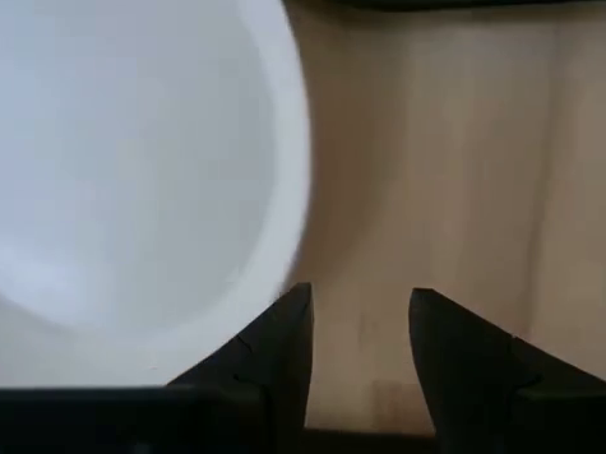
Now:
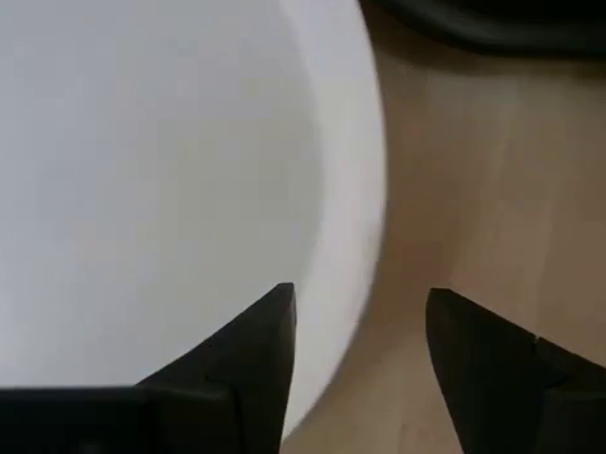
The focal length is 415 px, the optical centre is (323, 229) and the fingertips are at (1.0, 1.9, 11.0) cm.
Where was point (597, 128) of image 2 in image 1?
[493, 64]
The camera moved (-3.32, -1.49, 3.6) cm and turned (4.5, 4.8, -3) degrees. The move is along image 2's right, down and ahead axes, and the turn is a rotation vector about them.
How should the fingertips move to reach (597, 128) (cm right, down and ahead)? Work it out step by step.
In image 1: (493, 64)
Lens distortion: small
Without the rotation = (493, 64) rotated by (-4.5, -4.8, 3) degrees = (457, 113)
Parallax in x = 457 - 597 = -140 px
Pixels from centre = 457 - 323 = 134 px
Depth = (focal length * move right - pixels from centre * move ahead) / parallax = (415 * (-3.32) - 134 * 3.6) / (-140) = (-1377.8 - 482.4) / (-140) = -1860.2 / (-140) = 13.3 cm
Right of the camera = (x - centre x) * depth / focal length = (597 - 323) * 13.3 / 415 = 8.8 cm
Down from the camera = (y - centre y) * depth / focal length = (128 - 229) * 13.3 / 415 = -3.2 cm
From the fingertips = (right, down, depth) - fingertips = (8.8, -3.2, 13.3) - (1.0, 1.9, 11.0) = (7.8, -5.1, 2.3) cm
Would closing now pinch that exact spot? no
